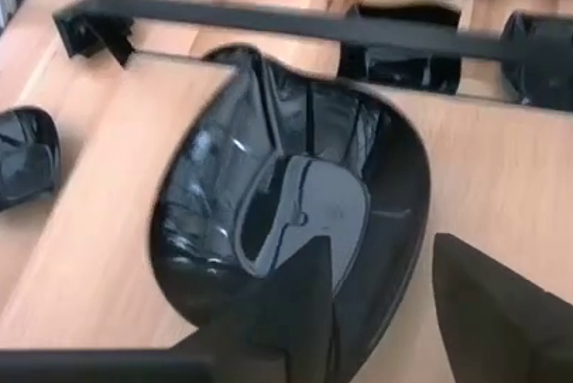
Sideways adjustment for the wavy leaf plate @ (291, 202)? 2.7 centimeters left
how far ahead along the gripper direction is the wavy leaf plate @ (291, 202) 3.9 centimeters
